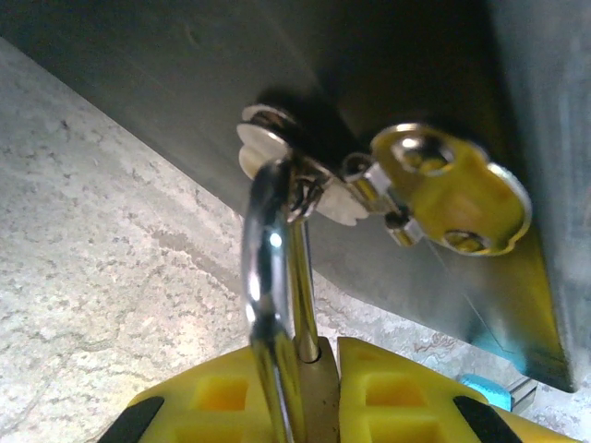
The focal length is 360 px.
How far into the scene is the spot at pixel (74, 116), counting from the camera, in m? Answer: 0.080 meters
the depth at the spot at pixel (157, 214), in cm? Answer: 9.8 centimeters
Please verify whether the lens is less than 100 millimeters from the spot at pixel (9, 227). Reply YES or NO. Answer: YES
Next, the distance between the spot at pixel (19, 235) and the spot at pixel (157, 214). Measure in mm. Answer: 30 millimeters
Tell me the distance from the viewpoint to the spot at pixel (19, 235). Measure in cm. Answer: 7.7 centimeters
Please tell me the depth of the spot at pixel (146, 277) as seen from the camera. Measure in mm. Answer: 99 millimeters
